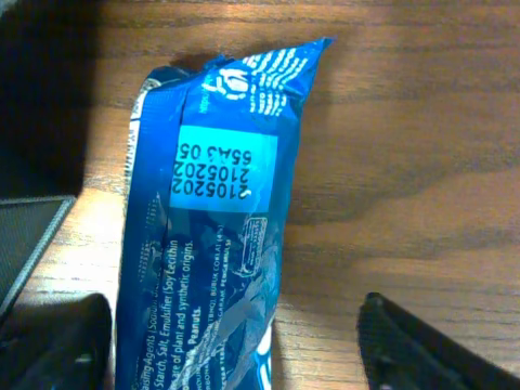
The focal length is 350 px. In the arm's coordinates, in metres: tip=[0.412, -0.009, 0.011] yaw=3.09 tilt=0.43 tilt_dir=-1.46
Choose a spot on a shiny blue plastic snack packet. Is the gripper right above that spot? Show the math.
Shiny blue plastic snack packet: at (211, 217)
Going straight down, the gripper lands at: (230, 322)
Gap right in the picture ≈ -0.003 m
Gap up in the picture ≈ 0.030 m
Picture right, in the arm's axes = (cos(yaw), sin(yaw)) = (cos(3.09), sin(3.09)) = (-0.999, 0.052)
Picture up, in the arm's axes = (-sin(yaw), cos(yaw)) = (-0.052, -0.999)
Move = gap right · picture right + gap up · picture up = -0.003 · (-0.999, 0.052) + 0.030 · (-0.052, -0.999) = (0.001, -0.030) m
New position = tip + move = (0.412, -0.009) + (0.001, -0.030) = (0.413, -0.039) m
Length of the move = √(0.001² + (-0.030)²) = 0.030 m
Lined up (within 0.02 m)? 0.030 ≥ 0.02, so no
